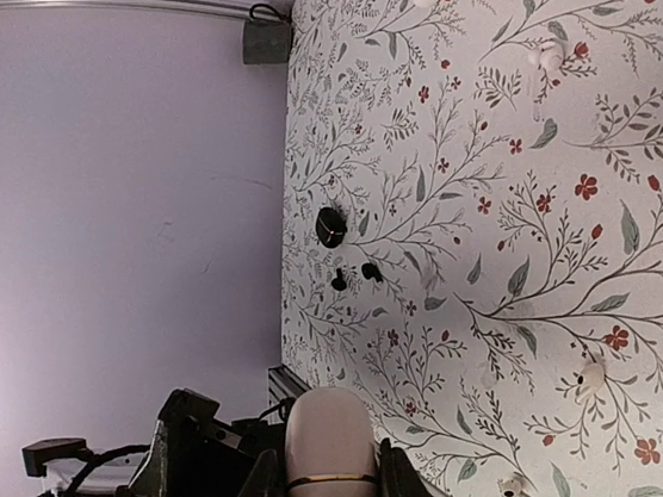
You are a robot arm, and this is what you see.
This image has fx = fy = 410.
camera-to-pixel column 644, row 186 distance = 0.185 m.
further back: pixel column 426, row 278 or pixel column 365, row 426 = Pixel column 426, row 278.
estimated depth of pixel column 347, row 478 = 0.075 m.
range to pixel column 397, row 95 = 0.409 m.
direct distance pixel column 347, row 478–pixel column 365, row 426 = 0.015 m.
pixel column 25, row 57 z distance from camera = 0.556 m.
pixel column 68, row 284 camera range = 0.626 m.
